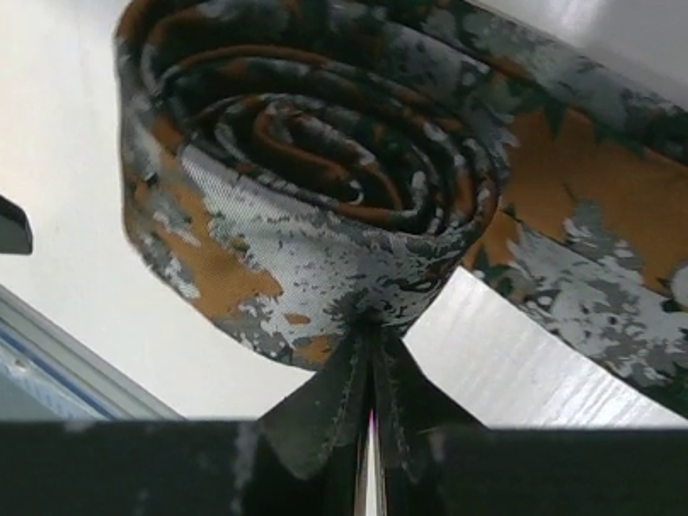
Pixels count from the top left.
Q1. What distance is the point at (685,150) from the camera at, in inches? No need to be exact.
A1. ~5 inches.

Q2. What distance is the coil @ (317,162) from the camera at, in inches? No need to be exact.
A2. ~5 inches.

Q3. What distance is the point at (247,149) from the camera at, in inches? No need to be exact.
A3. ~5 inches.

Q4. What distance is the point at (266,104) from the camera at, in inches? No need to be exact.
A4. ~5 inches.

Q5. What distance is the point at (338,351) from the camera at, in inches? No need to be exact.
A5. ~5 inches.

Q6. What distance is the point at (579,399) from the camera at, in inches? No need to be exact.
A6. ~8 inches.

